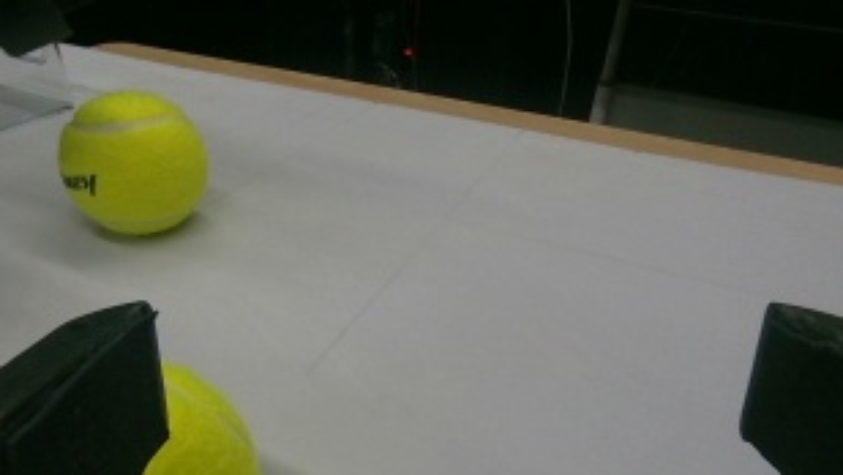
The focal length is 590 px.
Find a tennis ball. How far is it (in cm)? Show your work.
Pixel: (132, 151)
Edge pixels: (133, 91), (133, 233)
Size in pixels = 233 − 91 = 142 px
Actual size ≈ 6.2 cm
Distance = focal length × actual size / size in pixels = 590 × 6.2 / 142 = 25.8 cm
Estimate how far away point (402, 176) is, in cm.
35.3
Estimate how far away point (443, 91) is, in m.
1.770
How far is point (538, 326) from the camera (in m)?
0.242
